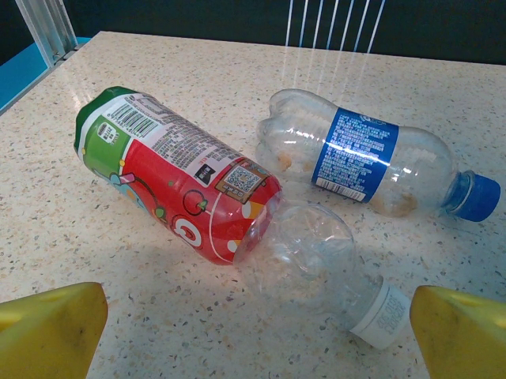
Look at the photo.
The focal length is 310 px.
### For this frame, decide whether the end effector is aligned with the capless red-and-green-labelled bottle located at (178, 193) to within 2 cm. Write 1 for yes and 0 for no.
0

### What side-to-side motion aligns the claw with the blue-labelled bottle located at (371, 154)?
7.0 cm to the right

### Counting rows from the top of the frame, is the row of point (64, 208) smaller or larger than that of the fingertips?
smaller

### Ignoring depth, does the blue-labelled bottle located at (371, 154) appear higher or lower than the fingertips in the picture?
higher

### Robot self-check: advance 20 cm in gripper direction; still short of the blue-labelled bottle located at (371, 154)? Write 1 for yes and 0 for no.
0

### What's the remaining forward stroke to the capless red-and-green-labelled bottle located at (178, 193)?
7.0 cm

